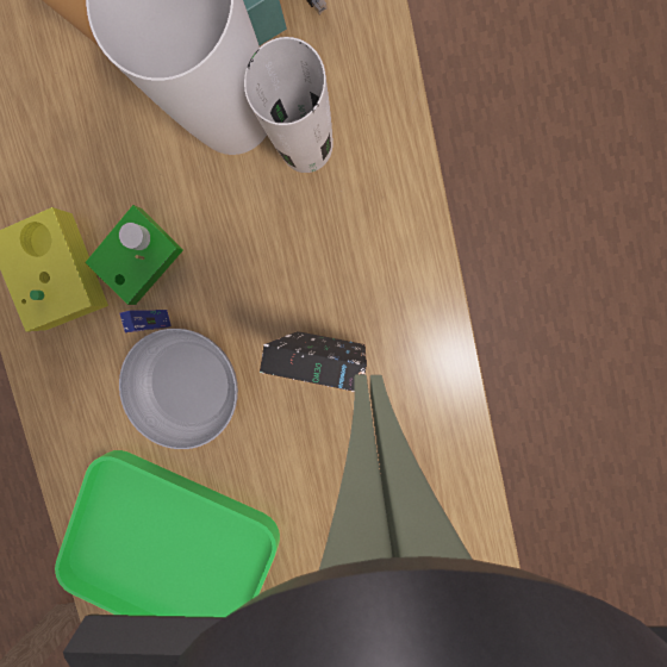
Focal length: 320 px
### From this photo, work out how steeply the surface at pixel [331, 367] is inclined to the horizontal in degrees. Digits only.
0

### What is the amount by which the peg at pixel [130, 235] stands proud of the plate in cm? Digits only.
1.4

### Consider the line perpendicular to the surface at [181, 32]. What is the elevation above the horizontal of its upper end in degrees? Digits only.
4

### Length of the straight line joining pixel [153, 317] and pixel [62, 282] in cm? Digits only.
13.1

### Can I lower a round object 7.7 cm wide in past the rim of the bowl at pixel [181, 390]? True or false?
True.

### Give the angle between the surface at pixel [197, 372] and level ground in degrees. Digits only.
0

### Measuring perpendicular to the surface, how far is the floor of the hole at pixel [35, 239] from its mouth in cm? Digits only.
1.4

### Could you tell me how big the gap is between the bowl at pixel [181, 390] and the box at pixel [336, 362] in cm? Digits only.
7.2

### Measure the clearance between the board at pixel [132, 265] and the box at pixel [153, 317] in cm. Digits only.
3.0

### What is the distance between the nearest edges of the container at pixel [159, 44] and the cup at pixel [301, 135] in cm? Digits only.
0.5

